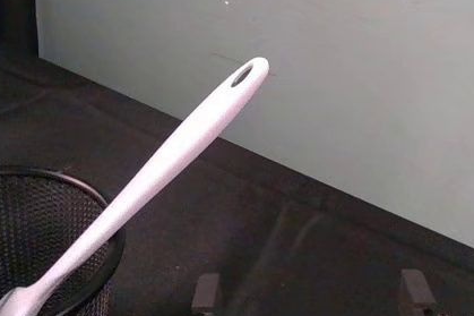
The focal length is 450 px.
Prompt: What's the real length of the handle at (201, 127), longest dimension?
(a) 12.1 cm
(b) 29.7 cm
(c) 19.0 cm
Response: (a)

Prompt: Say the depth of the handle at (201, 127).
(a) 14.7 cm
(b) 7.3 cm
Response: (a)

